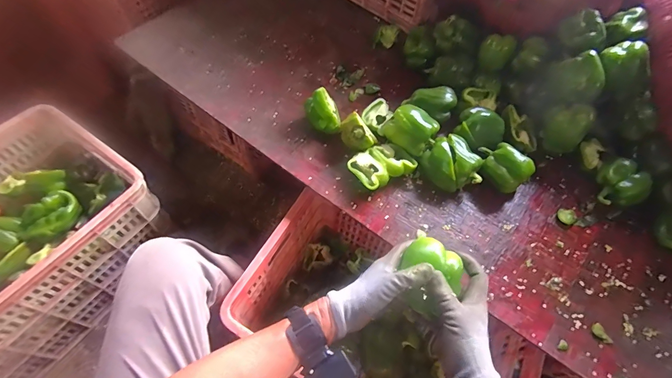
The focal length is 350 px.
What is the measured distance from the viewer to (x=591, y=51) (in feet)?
2.099

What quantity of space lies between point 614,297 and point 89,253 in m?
0.960

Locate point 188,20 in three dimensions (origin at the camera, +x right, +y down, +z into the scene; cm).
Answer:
(-37.7, -43.2, 90.6)

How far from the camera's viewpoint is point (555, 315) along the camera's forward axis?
1.804 feet

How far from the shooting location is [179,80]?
0.764m

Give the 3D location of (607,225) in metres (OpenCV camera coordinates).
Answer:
(0.502, 0.068, 0.641)

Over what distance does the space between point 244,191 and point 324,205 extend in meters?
0.297

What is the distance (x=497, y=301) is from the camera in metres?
0.554

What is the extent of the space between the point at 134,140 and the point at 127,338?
2.607 ft

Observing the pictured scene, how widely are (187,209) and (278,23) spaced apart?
0.570 meters

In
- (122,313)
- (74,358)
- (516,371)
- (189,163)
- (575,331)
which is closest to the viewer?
(122,313)

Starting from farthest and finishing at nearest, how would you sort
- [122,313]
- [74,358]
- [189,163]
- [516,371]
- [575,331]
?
1. [189,163]
2. [74,358]
3. [516,371]
4. [575,331]
5. [122,313]

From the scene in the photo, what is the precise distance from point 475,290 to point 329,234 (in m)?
0.541

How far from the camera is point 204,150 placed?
107.7 centimetres

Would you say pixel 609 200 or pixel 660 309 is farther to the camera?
pixel 609 200

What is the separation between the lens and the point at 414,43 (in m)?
0.796

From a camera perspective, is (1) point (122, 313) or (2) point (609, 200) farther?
(2) point (609, 200)

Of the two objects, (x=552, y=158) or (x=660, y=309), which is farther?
(x=552, y=158)

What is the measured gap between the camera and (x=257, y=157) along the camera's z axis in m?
1.052

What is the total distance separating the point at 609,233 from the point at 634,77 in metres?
0.286

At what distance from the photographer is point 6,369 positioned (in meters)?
0.711

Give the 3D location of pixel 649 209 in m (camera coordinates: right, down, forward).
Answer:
(0.584, 0.038, 0.645)

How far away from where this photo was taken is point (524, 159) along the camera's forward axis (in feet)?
2.005
